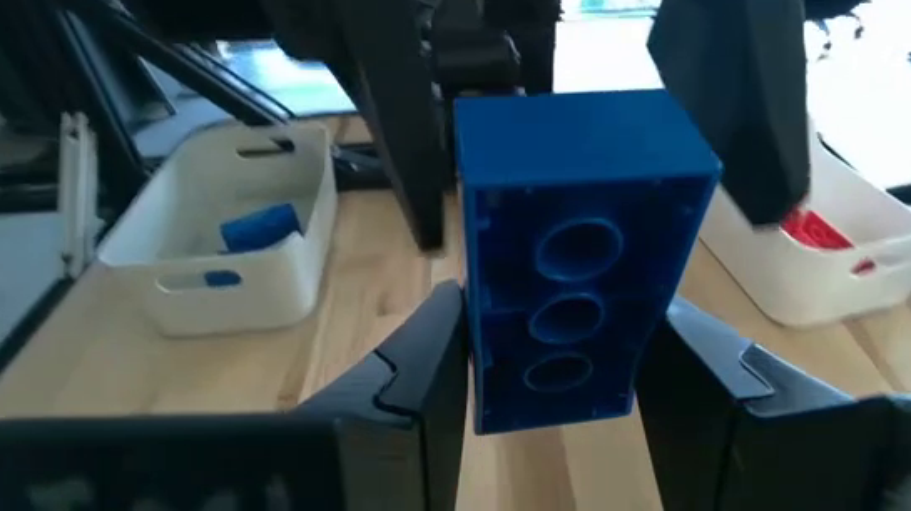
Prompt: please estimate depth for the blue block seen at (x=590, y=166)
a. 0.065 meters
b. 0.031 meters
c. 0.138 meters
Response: a

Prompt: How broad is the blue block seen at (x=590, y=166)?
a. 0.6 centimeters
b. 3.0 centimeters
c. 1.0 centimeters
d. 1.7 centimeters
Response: b

